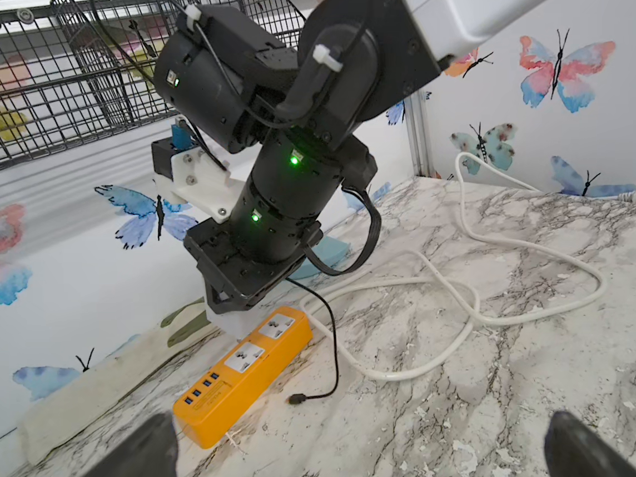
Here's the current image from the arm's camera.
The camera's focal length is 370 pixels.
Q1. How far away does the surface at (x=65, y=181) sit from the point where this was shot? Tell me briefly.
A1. Along the camera's viewing axis, the surface at (x=65, y=181) is 49.5cm out.

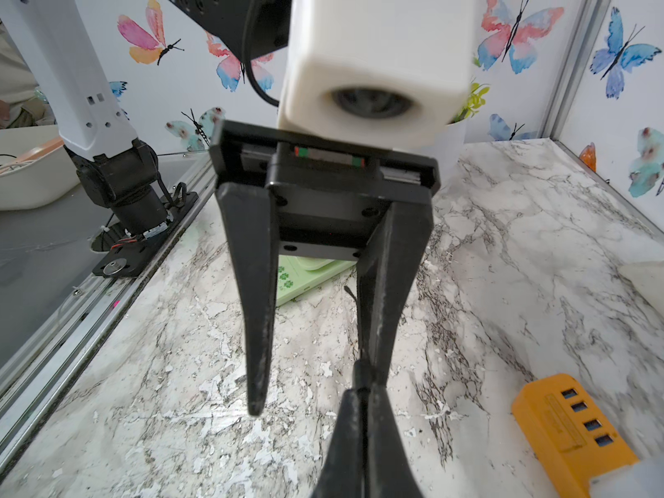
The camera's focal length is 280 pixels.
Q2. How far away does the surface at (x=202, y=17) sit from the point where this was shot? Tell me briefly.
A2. Along the camera's viewing axis, the surface at (x=202, y=17) is 14.1cm out.

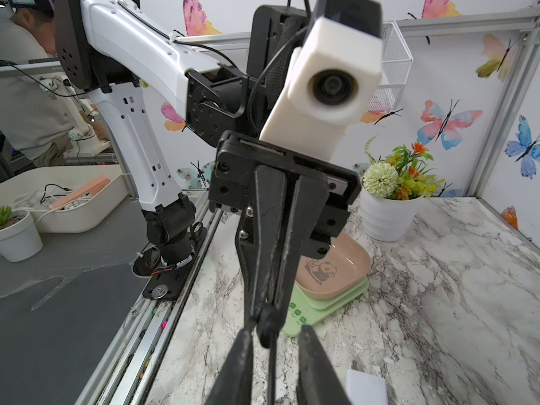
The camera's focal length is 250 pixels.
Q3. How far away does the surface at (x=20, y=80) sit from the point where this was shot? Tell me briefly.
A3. Along the camera's viewing axis, the surface at (x=20, y=80) is 106.6cm out.

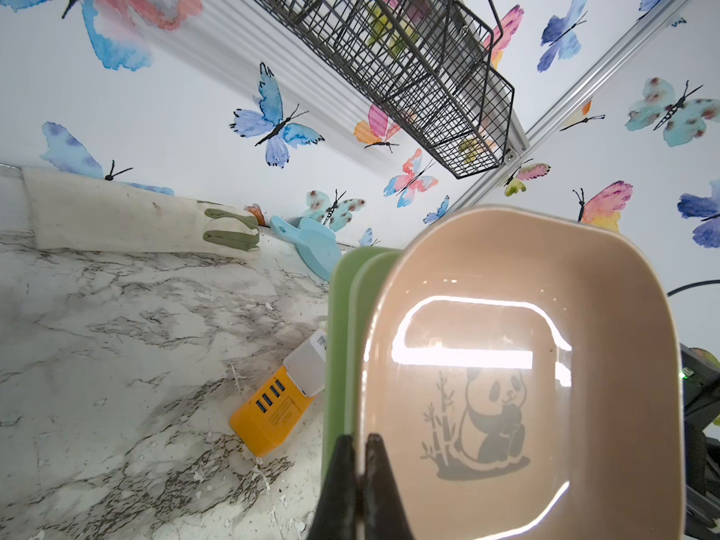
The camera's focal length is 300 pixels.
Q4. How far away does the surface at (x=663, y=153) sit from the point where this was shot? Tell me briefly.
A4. Along the camera's viewing axis, the surface at (x=663, y=153) is 62.2cm out.

